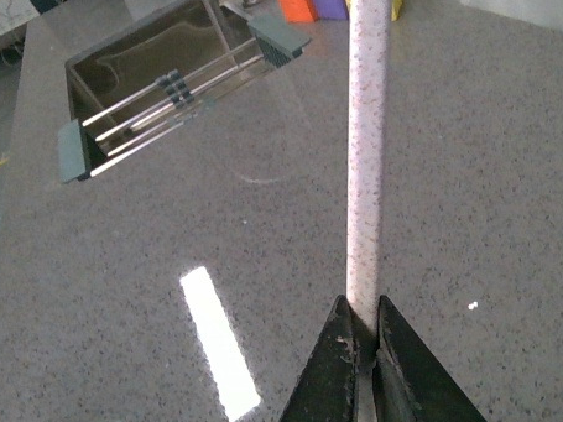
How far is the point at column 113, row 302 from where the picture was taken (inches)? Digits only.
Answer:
18
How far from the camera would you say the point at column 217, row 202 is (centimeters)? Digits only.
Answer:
50
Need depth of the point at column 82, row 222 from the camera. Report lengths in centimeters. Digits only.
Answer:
58
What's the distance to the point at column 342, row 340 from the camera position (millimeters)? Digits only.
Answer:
83
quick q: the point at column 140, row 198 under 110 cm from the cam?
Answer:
yes
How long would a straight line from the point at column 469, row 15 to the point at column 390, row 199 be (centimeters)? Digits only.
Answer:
31
